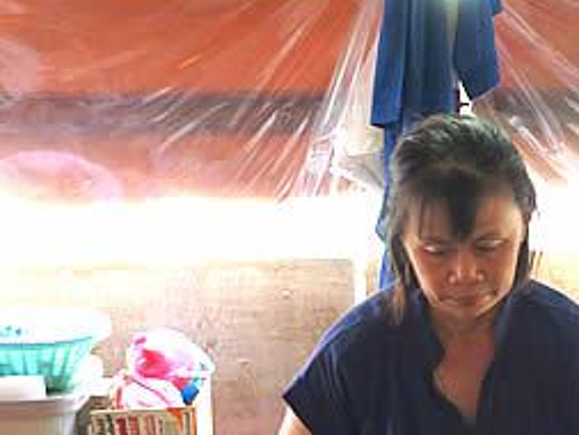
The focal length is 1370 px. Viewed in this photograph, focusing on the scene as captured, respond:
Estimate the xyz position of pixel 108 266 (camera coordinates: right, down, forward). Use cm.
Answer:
(-74, 20, 556)

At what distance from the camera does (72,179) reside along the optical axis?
5480mm

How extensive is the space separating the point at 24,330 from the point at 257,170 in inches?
45.8

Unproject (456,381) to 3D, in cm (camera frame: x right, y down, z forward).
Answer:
(31, 31, 257)

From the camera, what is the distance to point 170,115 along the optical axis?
5.43m

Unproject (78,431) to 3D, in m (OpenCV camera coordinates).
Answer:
(-0.74, 0.75, 4.77)

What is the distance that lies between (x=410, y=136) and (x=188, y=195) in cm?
309

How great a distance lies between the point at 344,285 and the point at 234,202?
1.82ft

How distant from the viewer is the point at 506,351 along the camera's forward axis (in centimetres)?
254

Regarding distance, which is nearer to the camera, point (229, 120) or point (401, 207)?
point (401, 207)

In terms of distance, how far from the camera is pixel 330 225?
18.1ft

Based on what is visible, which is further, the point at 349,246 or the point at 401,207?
the point at 349,246

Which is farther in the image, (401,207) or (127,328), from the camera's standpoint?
(127,328)

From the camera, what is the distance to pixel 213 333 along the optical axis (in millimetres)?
5562

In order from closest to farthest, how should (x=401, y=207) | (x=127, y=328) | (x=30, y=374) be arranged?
(x=401, y=207)
(x=30, y=374)
(x=127, y=328)

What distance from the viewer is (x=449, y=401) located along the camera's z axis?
2539 mm

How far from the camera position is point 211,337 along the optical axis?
5.56 meters

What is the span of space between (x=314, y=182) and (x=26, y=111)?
1.17 meters

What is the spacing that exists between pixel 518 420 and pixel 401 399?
0.22 meters

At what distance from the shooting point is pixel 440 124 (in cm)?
245

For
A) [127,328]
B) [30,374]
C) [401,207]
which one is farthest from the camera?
[127,328]

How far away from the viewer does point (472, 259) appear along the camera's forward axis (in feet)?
7.86

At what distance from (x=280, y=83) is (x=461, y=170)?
303 centimetres
